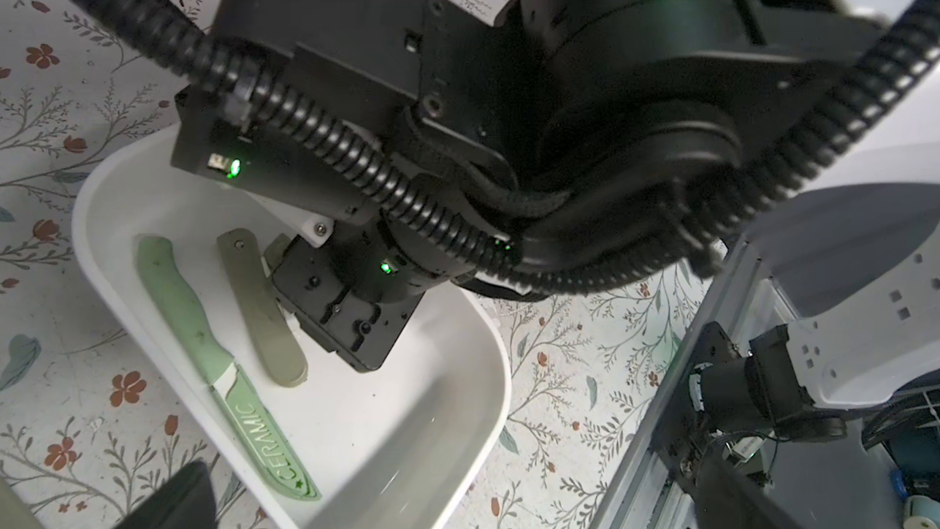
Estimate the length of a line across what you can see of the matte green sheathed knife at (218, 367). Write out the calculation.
Physical size ≈ 16.6 cm
Edges: (142, 240), (295, 496)
Apparent size = √((295 − 142)² + (496 − 240)²) = 298 px
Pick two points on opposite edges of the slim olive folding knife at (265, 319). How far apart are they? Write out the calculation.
Physical size ≈ 10.3 cm
Edges: (229, 232), (294, 386)
Apparent size = √((294 − 229)² + (386 − 232)²) = 167 px
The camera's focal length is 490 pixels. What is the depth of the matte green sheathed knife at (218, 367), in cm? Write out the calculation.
Distance = focal length × physical size / apparent size = 490 × 16.6 / 298 = 27.3 cm
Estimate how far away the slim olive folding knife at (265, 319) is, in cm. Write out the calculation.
Distance = focal length × physical size / apparent size = 490 × 10.3 / 167 = 30.2 cm
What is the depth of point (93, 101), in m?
0.31
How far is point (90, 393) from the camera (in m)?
0.25
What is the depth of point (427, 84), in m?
0.13
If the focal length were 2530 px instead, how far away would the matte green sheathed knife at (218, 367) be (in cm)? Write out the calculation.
Distance = focal length × physical size / apparent size = 2530 × 16.6 / 298 = 140.9 cm
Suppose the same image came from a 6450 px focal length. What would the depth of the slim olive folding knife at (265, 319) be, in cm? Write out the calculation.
Distance = focal length × physical size / apparent size = 6450 × 10.3 / 167 = 397.8 cm
